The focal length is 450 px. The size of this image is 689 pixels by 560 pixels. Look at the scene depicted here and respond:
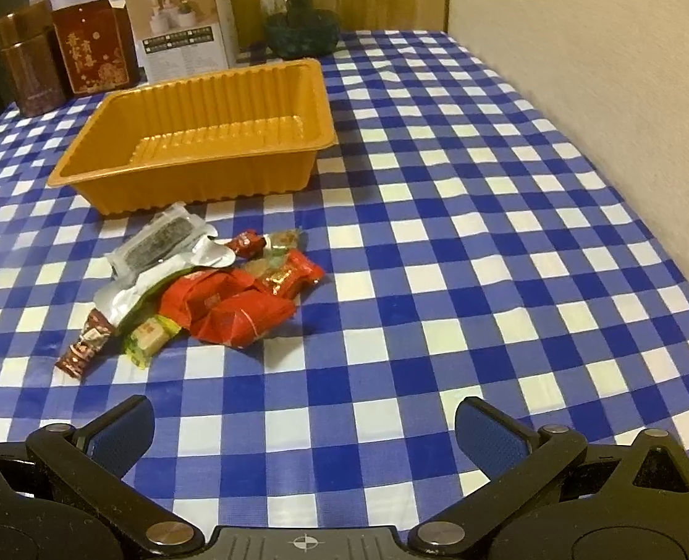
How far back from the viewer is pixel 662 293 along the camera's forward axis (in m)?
0.333

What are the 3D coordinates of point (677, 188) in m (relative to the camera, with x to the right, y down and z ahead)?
(0.312, -0.085, 0.343)

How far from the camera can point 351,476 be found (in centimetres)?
24.6

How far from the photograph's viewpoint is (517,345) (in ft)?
1.003

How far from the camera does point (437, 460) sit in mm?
251

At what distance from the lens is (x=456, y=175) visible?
0.448 m

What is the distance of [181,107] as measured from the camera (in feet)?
1.697

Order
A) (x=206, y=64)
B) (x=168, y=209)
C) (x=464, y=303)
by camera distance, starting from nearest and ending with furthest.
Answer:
(x=464, y=303)
(x=168, y=209)
(x=206, y=64)

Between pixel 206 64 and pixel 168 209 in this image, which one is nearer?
pixel 168 209

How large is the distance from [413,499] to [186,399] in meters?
0.155

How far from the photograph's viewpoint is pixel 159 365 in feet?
0.984

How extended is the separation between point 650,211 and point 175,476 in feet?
1.550

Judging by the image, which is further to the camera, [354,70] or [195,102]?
[354,70]

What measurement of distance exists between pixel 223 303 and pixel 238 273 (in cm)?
4.2

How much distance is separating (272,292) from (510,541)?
283 mm

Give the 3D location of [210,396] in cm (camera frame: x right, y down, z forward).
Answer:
(-8.6, 7.5, 28.4)

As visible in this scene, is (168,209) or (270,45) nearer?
(168,209)

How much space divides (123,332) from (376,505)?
0.220 meters

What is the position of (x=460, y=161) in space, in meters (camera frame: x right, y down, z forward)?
(0.123, -0.124, 0.466)

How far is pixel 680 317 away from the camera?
0.314 m

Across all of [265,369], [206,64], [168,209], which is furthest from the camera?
[206,64]

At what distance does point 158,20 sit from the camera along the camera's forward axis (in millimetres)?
563

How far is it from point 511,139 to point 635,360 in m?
0.305
